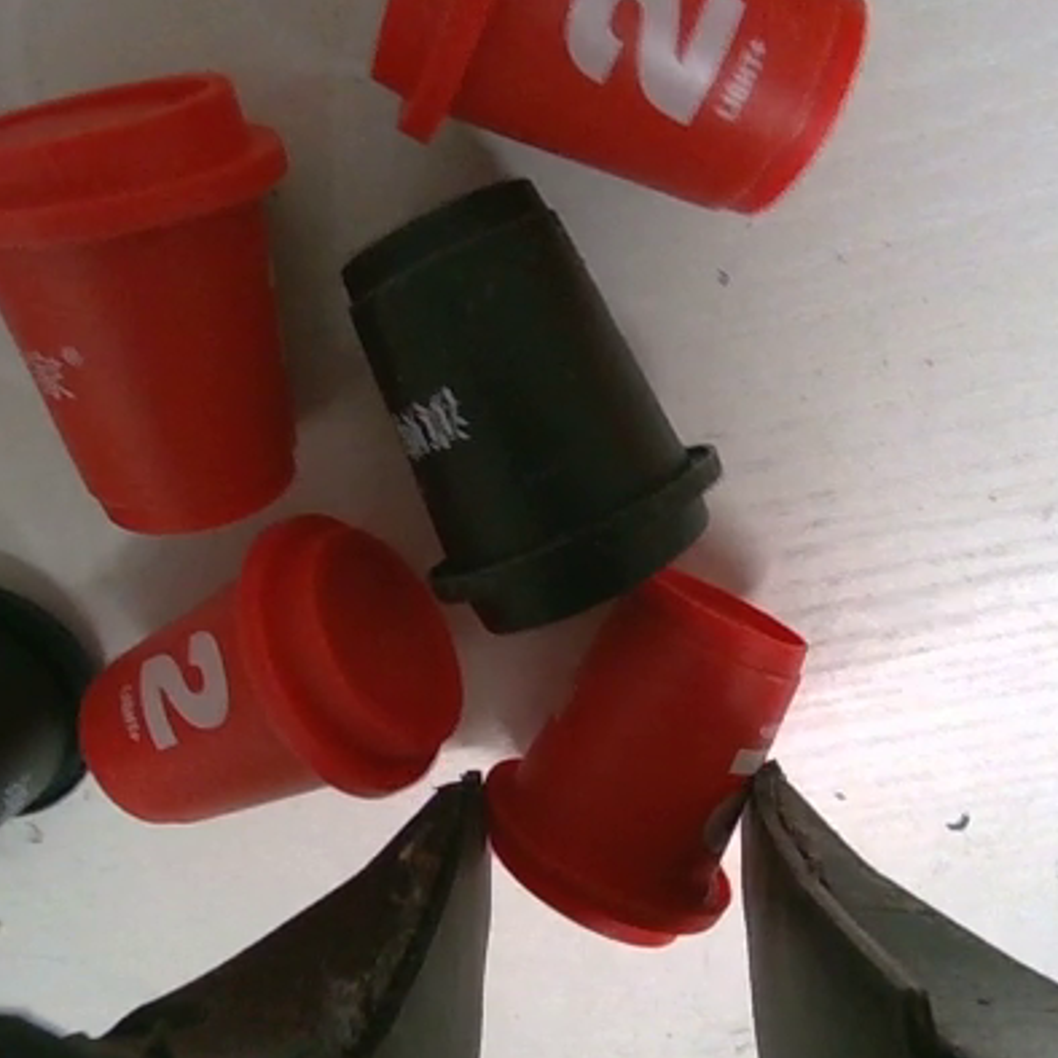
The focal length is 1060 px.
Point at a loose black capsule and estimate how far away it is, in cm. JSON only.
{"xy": [524, 388], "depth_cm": 10.7}
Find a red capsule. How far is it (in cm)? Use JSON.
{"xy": [645, 726], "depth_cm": 12.7}
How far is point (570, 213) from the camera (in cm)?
12.5
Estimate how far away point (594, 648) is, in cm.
13.6
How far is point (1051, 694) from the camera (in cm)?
15.3
